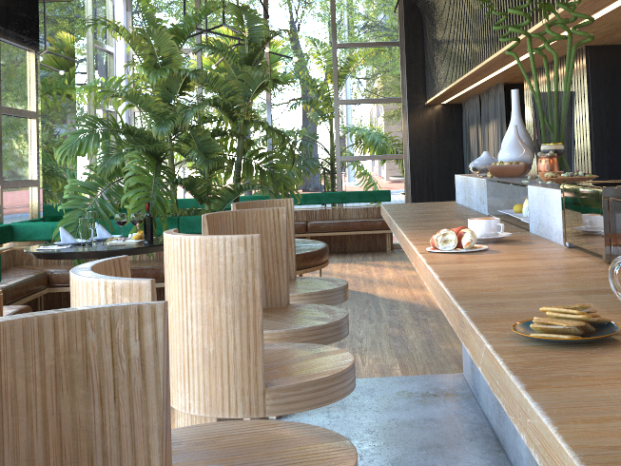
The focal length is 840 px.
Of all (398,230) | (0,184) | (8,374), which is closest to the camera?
(8,374)

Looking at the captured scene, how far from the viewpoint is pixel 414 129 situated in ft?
38.6

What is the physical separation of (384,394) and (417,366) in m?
1.14

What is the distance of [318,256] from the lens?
7985 millimetres

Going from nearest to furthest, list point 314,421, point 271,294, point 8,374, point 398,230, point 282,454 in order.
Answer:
point 8,374 → point 282,454 → point 398,230 → point 271,294 → point 314,421

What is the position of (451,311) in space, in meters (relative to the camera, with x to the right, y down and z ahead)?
(0.26, 0.14, 1.56)

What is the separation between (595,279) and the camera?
5.47 ft

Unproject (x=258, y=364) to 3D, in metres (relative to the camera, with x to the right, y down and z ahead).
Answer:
(-0.13, 0.34, 2.31)

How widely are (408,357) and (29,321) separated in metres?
4.62

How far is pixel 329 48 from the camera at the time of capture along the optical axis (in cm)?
1194

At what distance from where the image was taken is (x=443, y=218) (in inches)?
135

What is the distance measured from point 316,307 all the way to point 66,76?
5994 millimetres

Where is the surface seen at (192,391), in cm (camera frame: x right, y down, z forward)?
(-31, 42, 238)

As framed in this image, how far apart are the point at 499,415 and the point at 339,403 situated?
928 millimetres

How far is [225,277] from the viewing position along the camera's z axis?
7.56ft

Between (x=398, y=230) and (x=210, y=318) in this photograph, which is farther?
(x=398, y=230)

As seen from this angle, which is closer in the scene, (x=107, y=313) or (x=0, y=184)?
(x=107, y=313)

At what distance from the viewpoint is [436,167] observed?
11.8m

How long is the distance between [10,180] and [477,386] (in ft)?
17.7

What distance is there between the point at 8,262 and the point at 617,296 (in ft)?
24.1

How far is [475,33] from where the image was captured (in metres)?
7.17

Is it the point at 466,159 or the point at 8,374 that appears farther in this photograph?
the point at 466,159

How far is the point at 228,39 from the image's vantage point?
39.3ft
